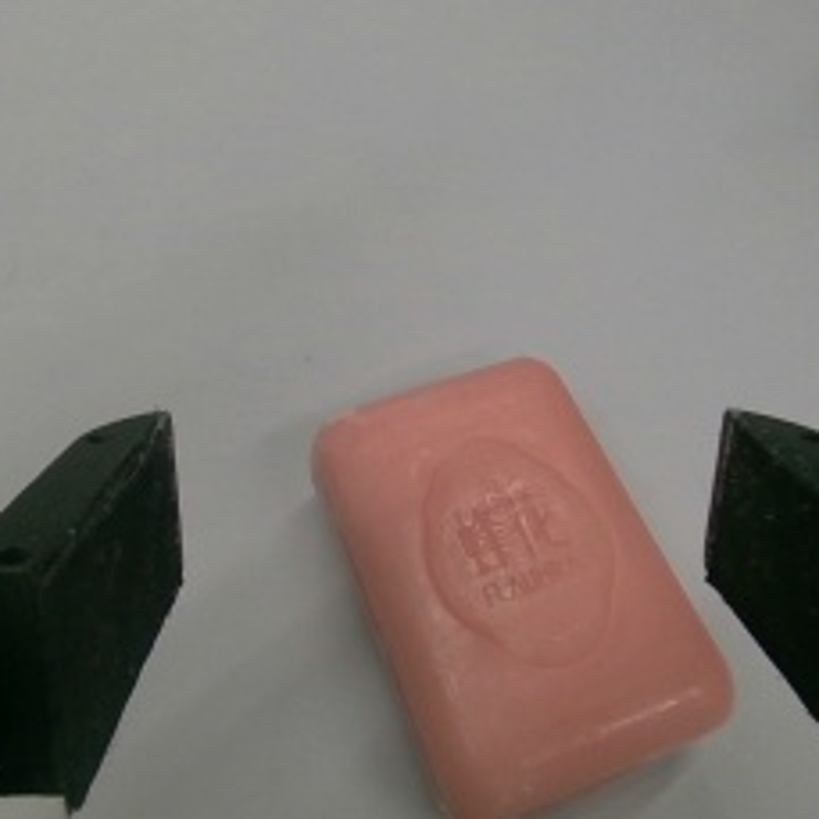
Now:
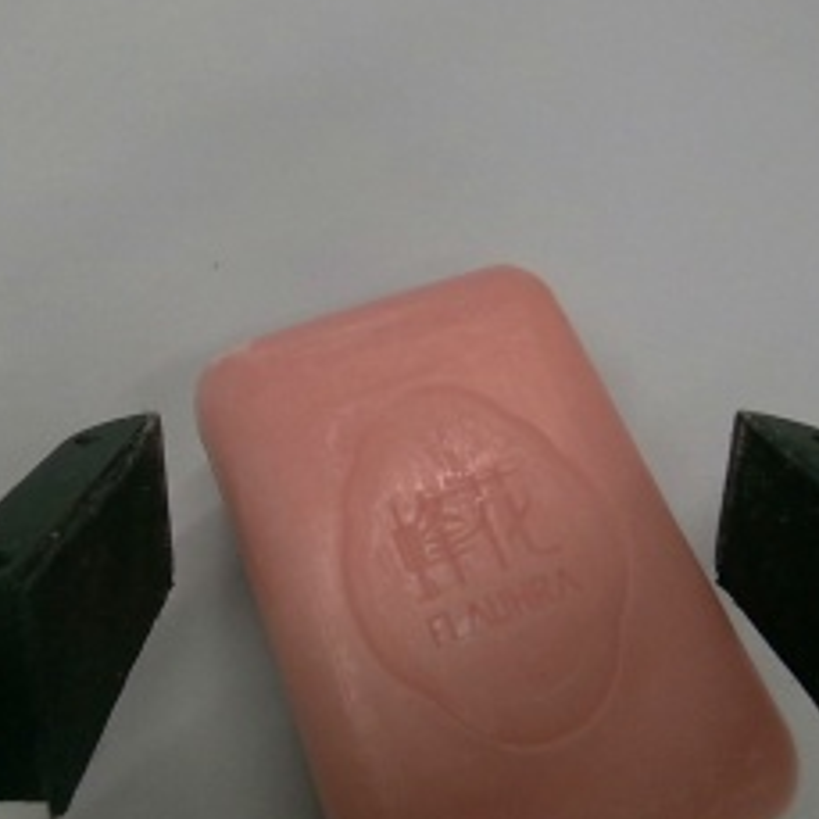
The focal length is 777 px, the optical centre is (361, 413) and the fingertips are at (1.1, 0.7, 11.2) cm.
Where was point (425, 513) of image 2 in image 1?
[479, 520]
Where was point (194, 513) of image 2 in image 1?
[305, 533]
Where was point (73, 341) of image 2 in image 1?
[214, 408]
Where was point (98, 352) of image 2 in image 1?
[232, 416]
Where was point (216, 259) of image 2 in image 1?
[306, 353]
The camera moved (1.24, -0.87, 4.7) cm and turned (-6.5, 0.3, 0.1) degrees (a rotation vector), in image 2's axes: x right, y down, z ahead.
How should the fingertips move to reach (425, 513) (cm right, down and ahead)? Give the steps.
Same point in image 1: (479, 520)
Lens distortion: small
With the camera's turn undone = (479, 520) rotated by (6.5, -0.3, -0.1) degrees = (474, 431)
Parallax in y = 431 - 513 = -82 px
Pixels from centre = 431 - 413 = 18 px
Depth = (focal length * move down - pixels from centre * move ahead) / parallax = (777 * (-0.87) - 18 * 4.7) / (-82) = (-675.99 - 84.6) / (-82) = -760.59 / (-82) = 9.3 cm
Right of the camera = (x - centre x) * depth / focal length = (425 - 361) * 9.3 / 777 = 0.8 cm
Down from the camera = (y - centre y) * depth / focal length = (513 - 413) * 9.3 / 777 = 1.2 cm
Offset = (right, down, depth) - fingertips = (0.8, 1.2, 9.3) - (1.1, 0.7, 11.2) = (-0.3, 0.5, -1.9) cm
Would closing now pinch that exact spot? yes
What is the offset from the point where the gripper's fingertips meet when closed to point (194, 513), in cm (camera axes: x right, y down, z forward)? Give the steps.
Same point in image 1: (305, 533)
Lens distortion: small
With the camera's turn undone = (305, 533) rotated by (6.5, -0.3, -0.1) degrees = (302, 444)
Parallax in x = 302 - 194 = 108 px
Pixels from centre = 302 - 361 = -59 px
Depth = (focal length * move right - pixels from centre * move ahead) / parallax = (777 * 1.24 - (-59) * 4.7) / 108 = (963.48 - (-277.3)) / 108 = 1240.78 / 108 = 11.5 cm
Right of the camera = (x - centre x) * depth / focal length = (194 - 361) * 11.5 / 777 = -2.5 cm
Down from the camera = (y - centre y) * depth / focal length = (513 - 413) * 11.5 / 777 = 1.5 cm
Offset = (right, down, depth) - fingertips = (-2.5, 1.5, 11.5) - (1.1, 0.7, 11.2) = (-3.6, 0.8, 0.3) cm
Would closing now pinch that exact spot? maybe
